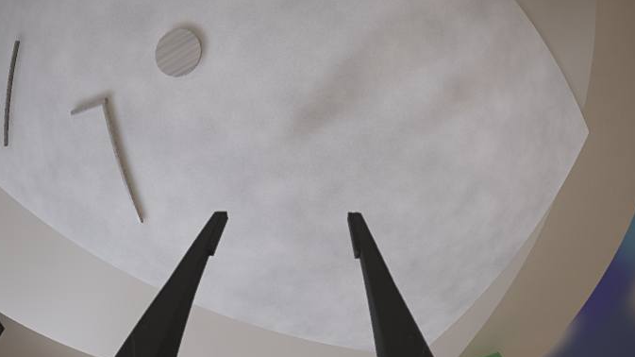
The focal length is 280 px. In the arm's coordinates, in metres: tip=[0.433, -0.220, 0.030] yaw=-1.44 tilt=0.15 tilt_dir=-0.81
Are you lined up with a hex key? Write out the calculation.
Hex key: at (115, 147)
Spot straight below the gripper: (284, 189)
Error right in the image ≈ -0.093 m
Error up in the image ≈ 0.030 m
Image right, in the arm's axes = (cos(yaw), sin(yaw)) = (cos(-1.44), sin(-1.44)) = (0.130, -0.991)
Image up, in the arm's axes = (-sin(yaw), cos(yaw)) = (0.991, 0.130)
Move = error right × image right + error up × image up = -0.093 × (0.130, -0.991) + 0.030 × (0.991, 0.130) = (0.018, 0.096) m
Goal = tip + move = (0.433, -0.220) + (0.018, 0.096) = (0.451, -0.124) m
Length of the move = √(0.018² + 0.096²) = 0.098 m
Lined up (within 0.02 m)? 0.098 ≥ 0.02, so no
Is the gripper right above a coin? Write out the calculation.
Coin: at (178, 52)
Spot straight below the gripper: (284, 189)
Error right in the image ≈ -0.050 m
Error up in the image ≈ 0.075 m
Image right, in the arm's axes = (cos(yaw), sin(yaw)) = (cos(-1.44), sin(-1.44)) = (0.130, -0.991)
Image up, in the arm's axes = (-sin(yaw), cos(yaw)) = (0.991, 0.130)
Move = error right × image right + error up × image up = -0.050 × (0.130, -0.991) + 0.075 × (0.991, 0.130) = (0.068, 0.059) m
Goal = tip + move = (0.433, -0.220) + (0.068, 0.059) = (0.501, -0.161) m
Length of the move = √(0.068² + 0.059²) = 0.090 m
Lined up (within 0.02 m)? 0.090 ≥ 0.02, so no
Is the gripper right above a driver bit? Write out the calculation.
Driver bit: at (7, 131)
Spot straight below the gripper: (284, 189)
Error right in the image ≈ -0.195 m
Error up in the image ≈ 0.052 m
Image right, in the arm's axes = (cos(yaw), sin(yaw)) = (cos(-1.44), sin(-1.44)) = (0.130, -0.991)
Image up, in the arm's axes = (-sin(yaw), cos(yaw)) = (0.991, 0.130)
Move = error right × image right + error up × image up = -0.195 × (0.130, -0.991) + 0.052 × (0.991, 0.130) = (0.026, 0.200) m
Goal = tip + move = (0.433, -0.220) + (0.026, 0.200) = (0.459, -0.020) m
Length of the move = √(0.026² + 0.200²) = 0.202 m
Lined up (within 0.02 m)? 0.202 ≥ 0.02, so no
